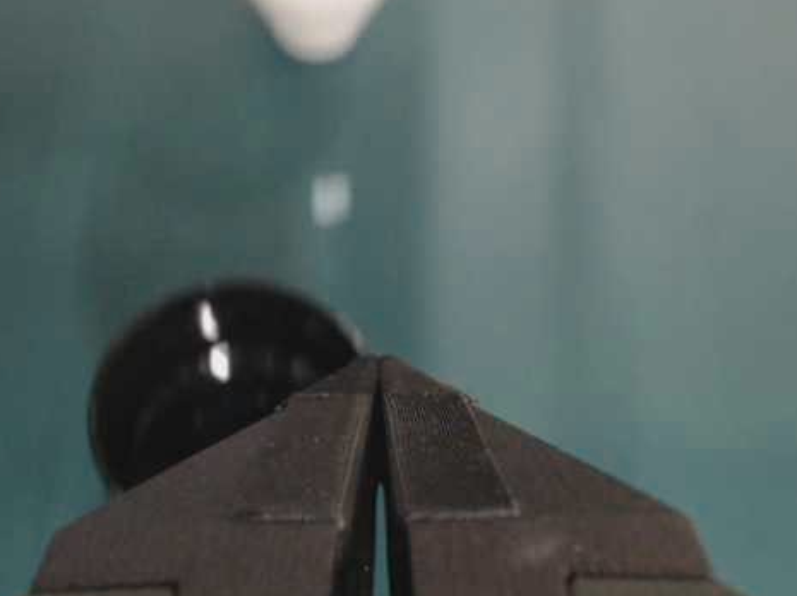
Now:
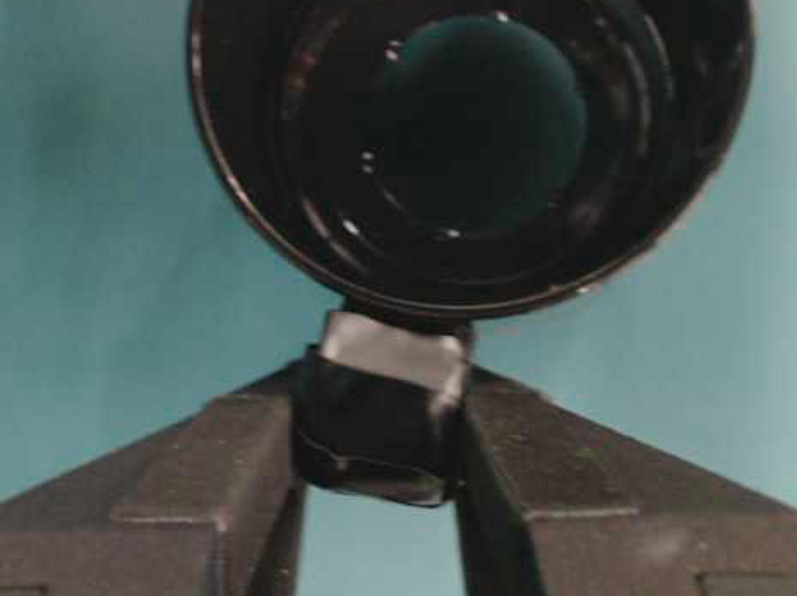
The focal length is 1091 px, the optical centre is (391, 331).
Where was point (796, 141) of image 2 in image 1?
hidden
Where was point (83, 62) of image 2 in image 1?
[5, 377]
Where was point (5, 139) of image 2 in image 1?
out of view
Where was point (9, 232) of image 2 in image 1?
out of view
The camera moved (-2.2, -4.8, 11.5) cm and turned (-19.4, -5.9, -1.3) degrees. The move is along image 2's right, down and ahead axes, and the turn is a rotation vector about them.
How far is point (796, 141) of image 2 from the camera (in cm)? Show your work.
Same point in image 1: hidden, so can't triangulate
Estimated depth ≈ 20.5 cm
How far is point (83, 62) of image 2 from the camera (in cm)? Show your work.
Same point in image 1: (5, 377)
Lens distortion: small
With the camera's turn undone = (5, 377) rotated by (19.4, 5.9, 1.3) degrees = (117, -6)
Disparity in y = -6 - 62 = -68 px
Pixels from centre = -6 - 331 = -337 px
Depth = (focal length · move down - pixels from centre · move ahead) / disparity = (1091 · (-4.8) - (-337) · 11.5) / (-68) = (-5236.8 - (-3875.5)) / (-68) = -1361.3 / (-68) = 20.0 cm
